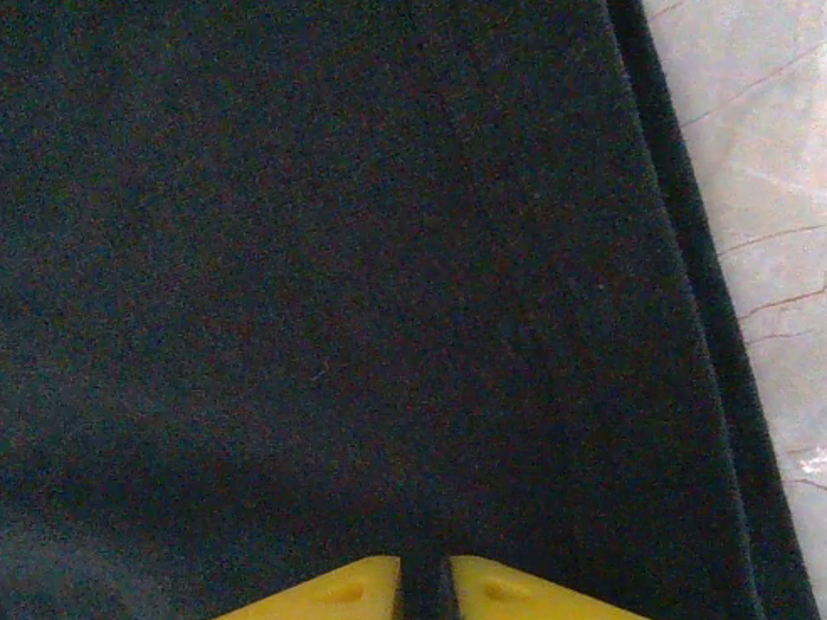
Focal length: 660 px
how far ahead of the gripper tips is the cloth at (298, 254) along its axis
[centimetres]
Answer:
Around 2.9 cm to go.
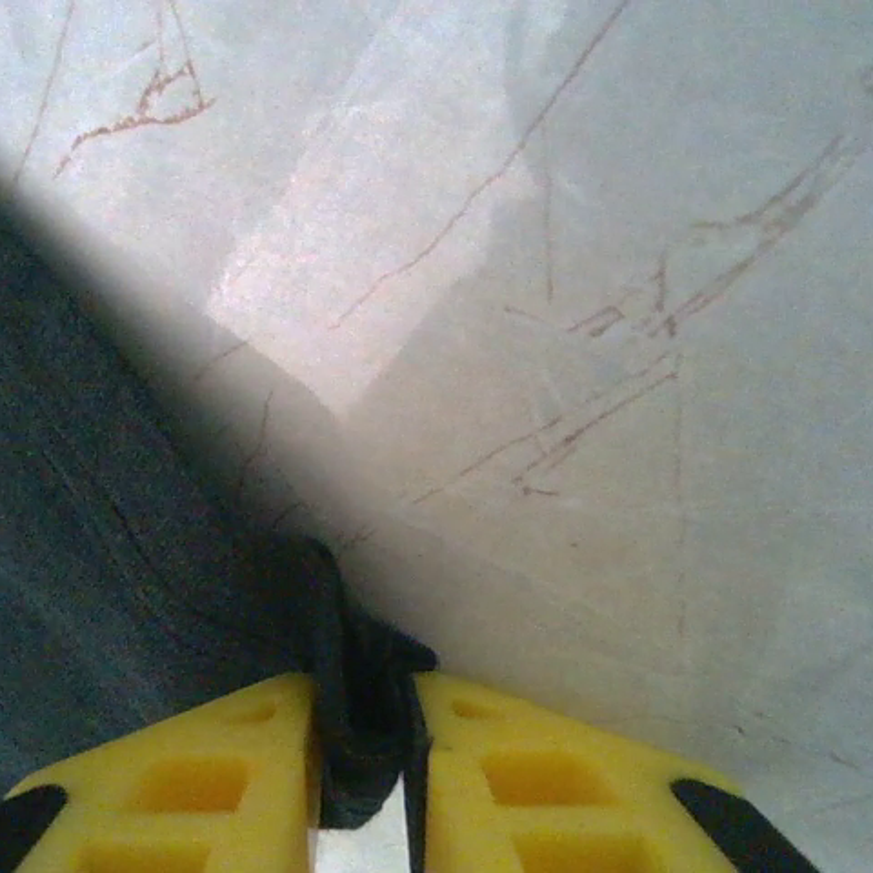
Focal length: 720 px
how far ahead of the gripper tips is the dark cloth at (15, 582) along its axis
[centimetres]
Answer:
Around 2.1 cm to go.
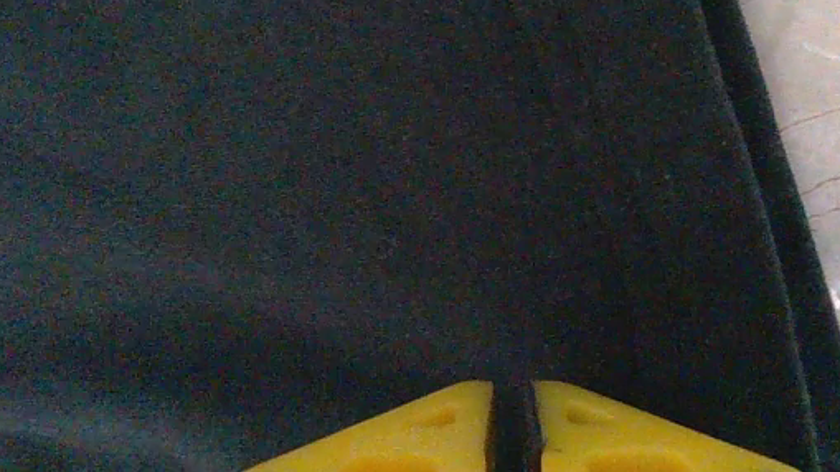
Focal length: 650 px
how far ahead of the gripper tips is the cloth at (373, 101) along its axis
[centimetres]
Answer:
Around 2.5 cm to go.
